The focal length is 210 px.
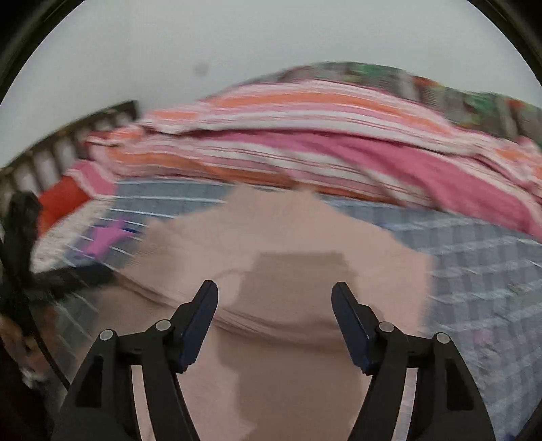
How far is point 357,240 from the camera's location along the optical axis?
24.9cm

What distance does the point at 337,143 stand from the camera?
0.924 feet

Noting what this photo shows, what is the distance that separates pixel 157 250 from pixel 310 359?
0.796ft

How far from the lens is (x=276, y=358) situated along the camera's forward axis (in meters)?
0.15

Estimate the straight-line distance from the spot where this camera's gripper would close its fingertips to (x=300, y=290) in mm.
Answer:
86

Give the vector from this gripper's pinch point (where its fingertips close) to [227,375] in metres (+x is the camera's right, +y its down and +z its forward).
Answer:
(-0.039, 0.079, 0.006)

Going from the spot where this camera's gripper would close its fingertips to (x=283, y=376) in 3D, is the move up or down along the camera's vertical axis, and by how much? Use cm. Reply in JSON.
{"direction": "down", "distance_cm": 7.7}

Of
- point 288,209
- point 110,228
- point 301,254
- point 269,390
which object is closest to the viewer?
point 269,390

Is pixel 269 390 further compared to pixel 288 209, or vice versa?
pixel 288 209

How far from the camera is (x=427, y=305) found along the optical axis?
0.17m

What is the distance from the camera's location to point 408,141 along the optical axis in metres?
0.24

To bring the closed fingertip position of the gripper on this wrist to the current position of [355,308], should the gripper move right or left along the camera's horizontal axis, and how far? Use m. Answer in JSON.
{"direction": "right", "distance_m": 0.036}

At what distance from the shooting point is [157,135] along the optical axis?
1.388 feet

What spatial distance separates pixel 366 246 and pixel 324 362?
0.490 feet

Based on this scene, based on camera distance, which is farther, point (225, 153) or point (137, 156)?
point (137, 156)

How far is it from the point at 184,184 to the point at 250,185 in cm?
13.3

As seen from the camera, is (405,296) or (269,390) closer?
(269,390)

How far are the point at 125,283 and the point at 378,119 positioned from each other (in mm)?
410

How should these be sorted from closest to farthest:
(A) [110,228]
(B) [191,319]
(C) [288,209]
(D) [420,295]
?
(B) [191,319]
(D) [420,295]
(C) [288,209]
(A) [110,228]

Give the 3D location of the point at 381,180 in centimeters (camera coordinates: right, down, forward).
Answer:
(15.7, -7.5, 27.4)

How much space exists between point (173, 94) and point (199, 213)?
767 millimetres

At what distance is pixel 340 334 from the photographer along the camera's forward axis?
163mm

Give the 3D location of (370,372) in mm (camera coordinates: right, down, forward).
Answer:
(37, 54, 61)

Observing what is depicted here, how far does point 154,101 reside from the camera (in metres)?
0.77

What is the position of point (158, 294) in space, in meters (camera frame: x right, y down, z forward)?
(-0.133, 0.072, 0.205)

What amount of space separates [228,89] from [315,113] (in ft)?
0.74

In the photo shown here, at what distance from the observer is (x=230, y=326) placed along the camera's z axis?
17.7cm
